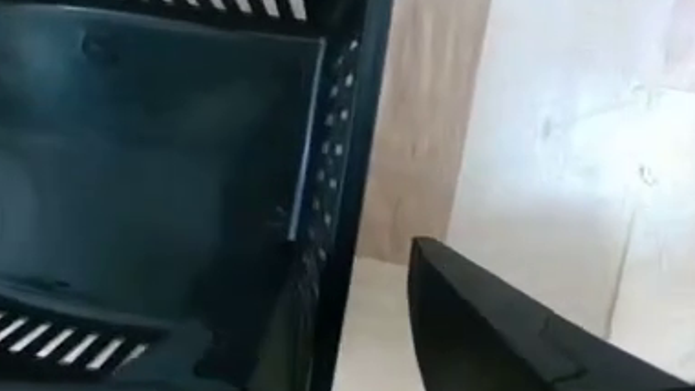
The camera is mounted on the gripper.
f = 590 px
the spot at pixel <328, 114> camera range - 14 cm.
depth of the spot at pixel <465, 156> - 16 cm.
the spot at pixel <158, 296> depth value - 16 cm.
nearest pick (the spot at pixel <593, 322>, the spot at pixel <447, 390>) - The spot at pixel <447, 390>.
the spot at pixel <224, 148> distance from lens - 15 cm.
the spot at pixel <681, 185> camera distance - 15 cm.
